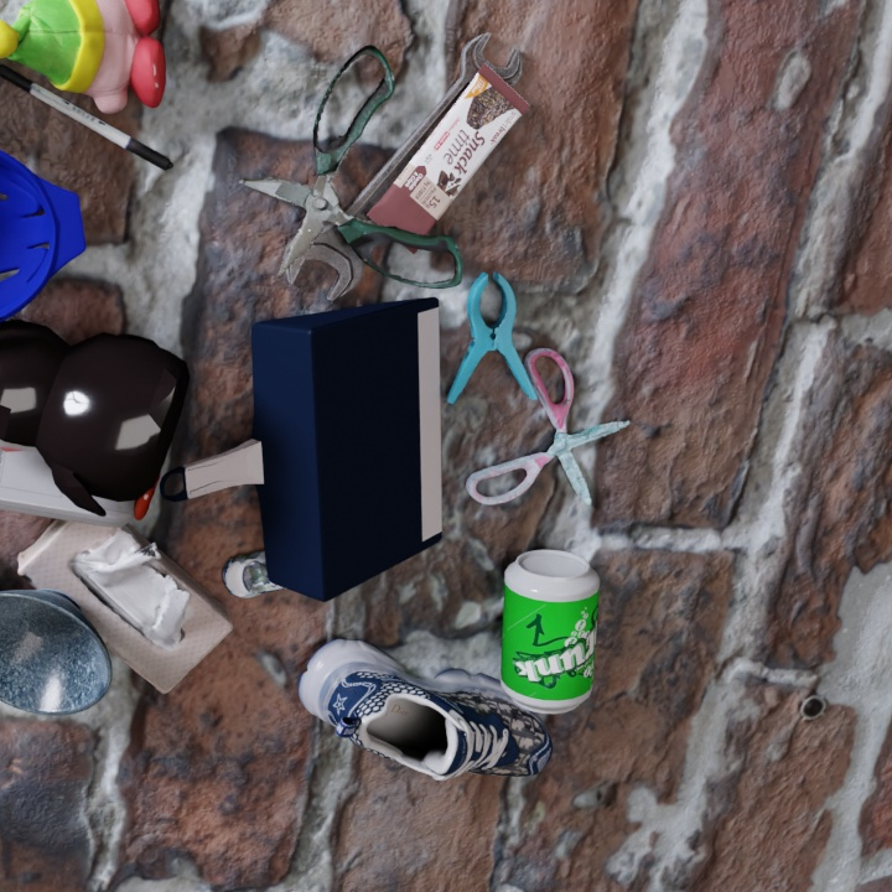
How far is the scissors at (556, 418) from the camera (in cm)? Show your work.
Edges: (557, 351), (484, 505)
Physical span across the view ≈ 16.0 cm
Apparent span = √((557 − 484)² + (505 − 351)²) = 170 px
Focal length ≈ 1140 px
Depth = focal length × physical span ÷ apparent span = 1140 × 16.0 ÷ 170 = 107.3 cm
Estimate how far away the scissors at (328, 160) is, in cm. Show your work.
Edges: (359, 48), (448, 288)
Physical span across the view ≈ 21.2 cm
Apparent span = √((448 − 359)² + (288 − 48)²) = 256 px
Depth = focal length × physical span ÷ apparent span = 1140 × 21.2 ÷ 256 = 94.4 cm
